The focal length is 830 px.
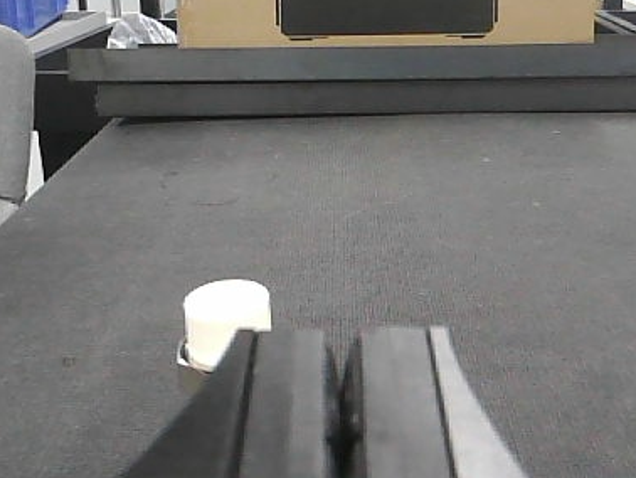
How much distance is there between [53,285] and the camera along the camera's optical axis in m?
0.559

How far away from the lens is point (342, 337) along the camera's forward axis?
0.483 m

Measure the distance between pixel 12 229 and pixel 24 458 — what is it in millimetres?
309

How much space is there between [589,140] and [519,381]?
0.444 m

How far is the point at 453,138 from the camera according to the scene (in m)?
0.823

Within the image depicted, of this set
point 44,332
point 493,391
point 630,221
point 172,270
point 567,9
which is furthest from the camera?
point 567,9

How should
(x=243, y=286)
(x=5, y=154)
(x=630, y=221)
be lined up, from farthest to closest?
(x=5, y=154) > (x=630, y=221) > (x=243, y=286)

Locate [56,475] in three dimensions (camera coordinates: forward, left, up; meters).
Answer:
(0.381, 0.114, -0.102)

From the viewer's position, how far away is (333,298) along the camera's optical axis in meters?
0.518

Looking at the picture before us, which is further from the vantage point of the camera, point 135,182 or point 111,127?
point 111,127

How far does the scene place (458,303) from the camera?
50.6 centimetres

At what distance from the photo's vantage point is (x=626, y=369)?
43.9 cm

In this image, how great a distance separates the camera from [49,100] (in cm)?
134.7

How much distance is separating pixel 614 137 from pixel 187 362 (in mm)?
625

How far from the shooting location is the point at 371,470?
0.082 m

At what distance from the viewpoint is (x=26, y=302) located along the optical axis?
0.540 meters

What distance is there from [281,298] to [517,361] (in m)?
0.150

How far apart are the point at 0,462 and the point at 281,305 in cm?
18.1

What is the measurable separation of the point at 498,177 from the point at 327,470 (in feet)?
2.146

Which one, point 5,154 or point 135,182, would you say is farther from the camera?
point 5,154

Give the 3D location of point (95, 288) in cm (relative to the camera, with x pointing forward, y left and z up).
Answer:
(54.9, 14.5, -3.2)

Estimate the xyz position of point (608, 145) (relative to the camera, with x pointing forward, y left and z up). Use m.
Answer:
(0.789, -0.277, 0.089)

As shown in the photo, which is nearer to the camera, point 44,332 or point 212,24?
point 44,332
